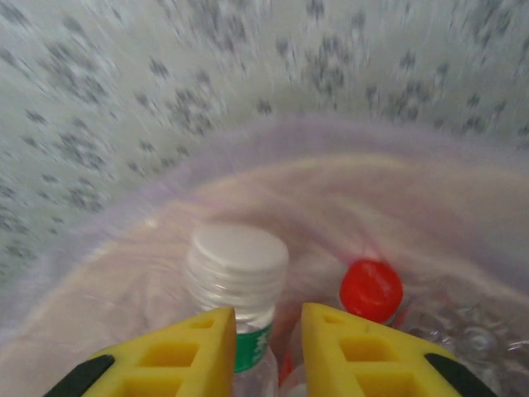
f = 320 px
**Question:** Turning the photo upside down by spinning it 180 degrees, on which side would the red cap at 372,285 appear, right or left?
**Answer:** left

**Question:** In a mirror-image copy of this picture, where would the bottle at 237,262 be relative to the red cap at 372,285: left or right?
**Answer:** right

